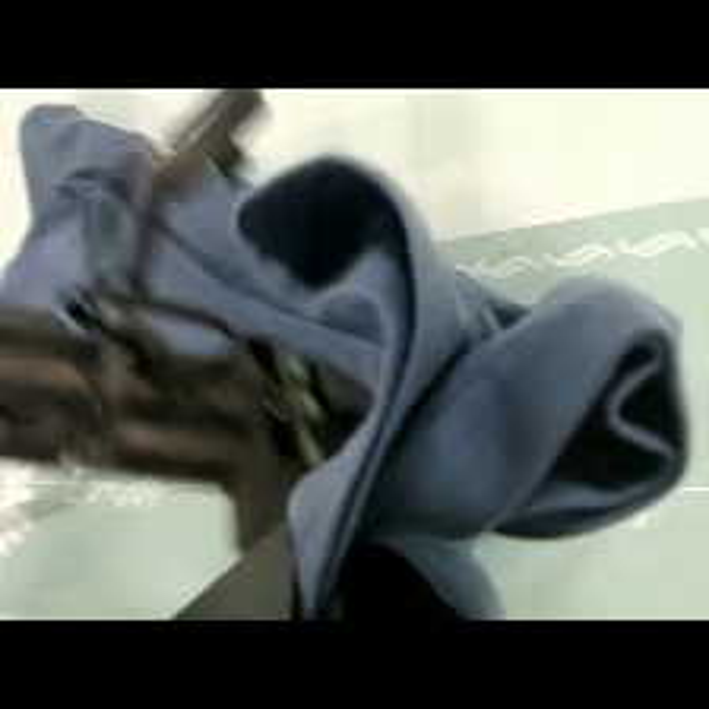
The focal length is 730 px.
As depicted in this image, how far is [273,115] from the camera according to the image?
0.45 m

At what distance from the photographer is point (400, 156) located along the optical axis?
409mm

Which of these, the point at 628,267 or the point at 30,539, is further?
the point at 30,539

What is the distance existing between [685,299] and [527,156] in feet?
0.35

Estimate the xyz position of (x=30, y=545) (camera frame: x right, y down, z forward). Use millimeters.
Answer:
(-220, 121, 575)

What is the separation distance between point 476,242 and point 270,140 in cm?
15.1

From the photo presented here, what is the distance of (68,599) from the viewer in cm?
55.3

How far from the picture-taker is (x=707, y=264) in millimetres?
335

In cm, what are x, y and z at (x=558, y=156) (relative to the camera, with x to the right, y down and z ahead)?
(12.6, -12.0, 36.6)

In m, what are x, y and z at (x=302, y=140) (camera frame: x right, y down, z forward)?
(-0.003, -0.154, 0.441)

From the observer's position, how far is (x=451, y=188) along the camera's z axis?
395mm

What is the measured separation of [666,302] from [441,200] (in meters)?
0.13

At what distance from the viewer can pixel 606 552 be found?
1.183 feet

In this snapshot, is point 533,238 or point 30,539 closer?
point 533,238

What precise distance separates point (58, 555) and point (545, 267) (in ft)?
1.34

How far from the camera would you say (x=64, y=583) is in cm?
55.5

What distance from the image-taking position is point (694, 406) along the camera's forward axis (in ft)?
1.11

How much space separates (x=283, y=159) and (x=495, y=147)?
133 millimetres

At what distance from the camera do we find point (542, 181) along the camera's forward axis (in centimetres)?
37.0
